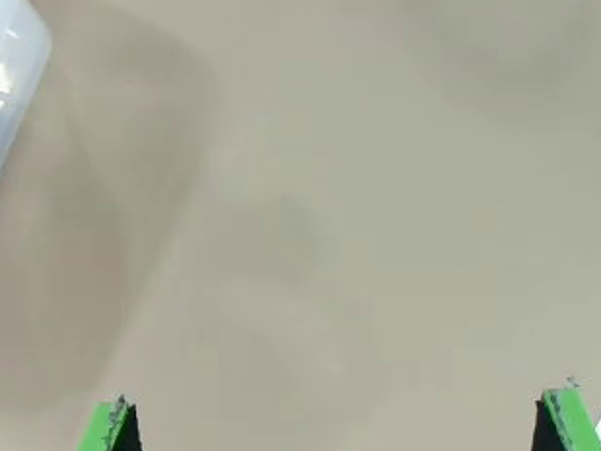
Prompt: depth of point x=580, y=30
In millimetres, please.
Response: From where the picture was taken, point x=580, y=30 is about 373 millimetres away.

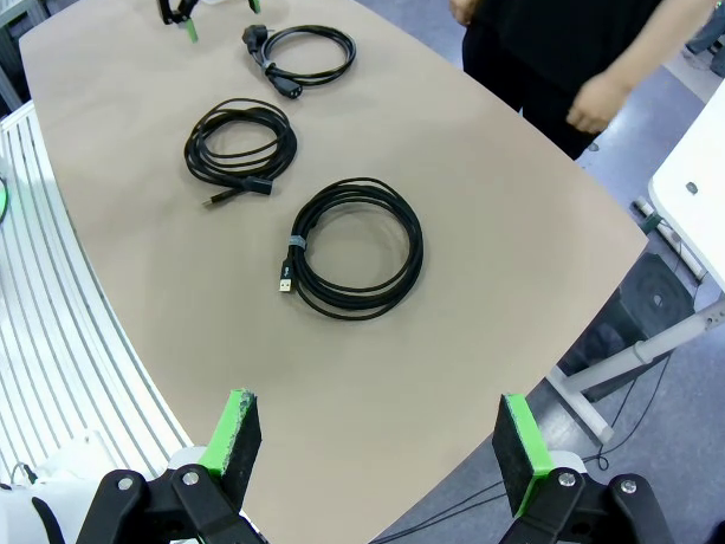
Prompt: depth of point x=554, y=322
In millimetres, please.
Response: From where the picture was taken, point x=554, y=322 is about 446 millimetres away.

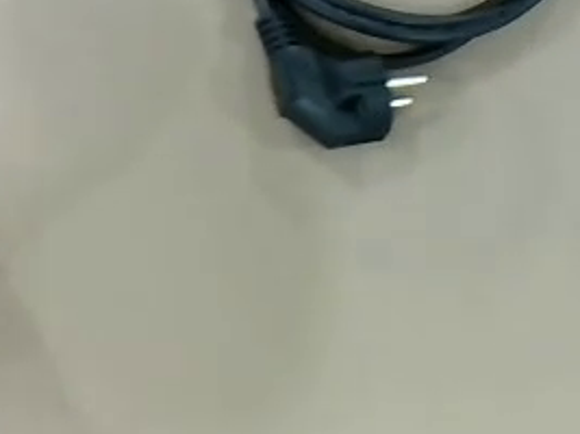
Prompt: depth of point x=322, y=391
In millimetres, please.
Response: From where the picture was taken, point x=322, y=391 is about 318 millimetres away.

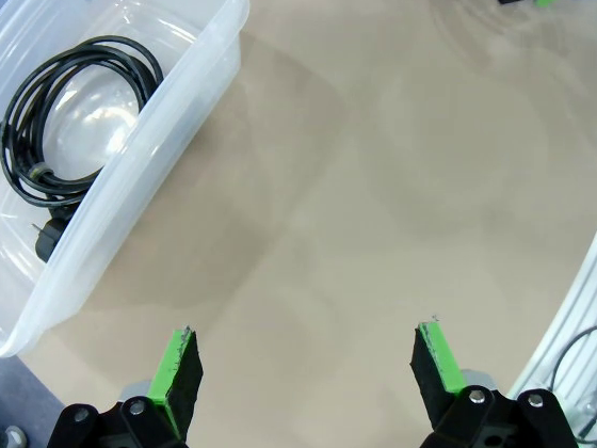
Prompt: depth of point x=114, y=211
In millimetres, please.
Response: From where the picture was taken, point x=114, y=211 is about 237 millimetres away.

